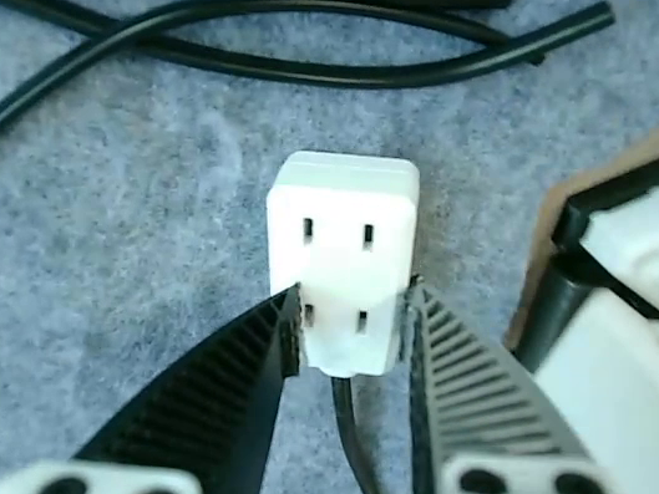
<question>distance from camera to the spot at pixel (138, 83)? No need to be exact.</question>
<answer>0.13 m.</answer>
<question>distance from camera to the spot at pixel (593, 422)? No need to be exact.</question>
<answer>0.14 m.</answer>
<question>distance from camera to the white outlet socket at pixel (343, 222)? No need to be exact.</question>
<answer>0.13 m.</answer>
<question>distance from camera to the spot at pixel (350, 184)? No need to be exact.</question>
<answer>0.13 m.</answer>
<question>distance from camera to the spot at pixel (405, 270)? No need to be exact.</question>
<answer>0.13 m.</answer>
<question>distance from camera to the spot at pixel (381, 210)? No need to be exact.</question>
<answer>0.13 m.</answer>
